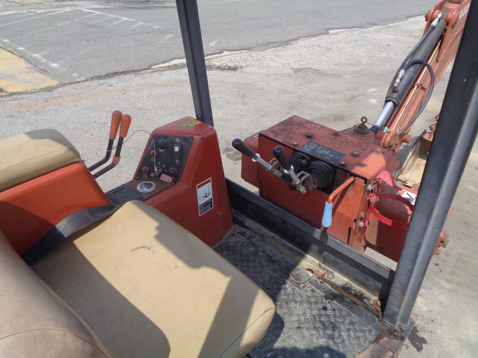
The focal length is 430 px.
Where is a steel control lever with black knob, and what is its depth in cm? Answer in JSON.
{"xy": [287, 168], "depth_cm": 141.0}
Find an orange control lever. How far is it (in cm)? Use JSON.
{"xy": [118, 145], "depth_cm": 166.5}
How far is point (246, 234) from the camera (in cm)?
197.6
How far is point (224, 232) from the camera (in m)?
1.991
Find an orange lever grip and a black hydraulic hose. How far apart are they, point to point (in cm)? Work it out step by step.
Orange lever grip: at (114, 124), depth ≈ 158.6 cm
Black hydraulic hose: at (429, 94), depth ≈ 182.6 cm
Gap across the image ≈ 127.1 cm
Depth gap = 182.6 - 158.6 = 24.0 cm
Distance = √(gap across the image² + depth gap²) = √(127.1² + 24.0²) = 129.3 cm
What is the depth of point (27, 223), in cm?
133.7
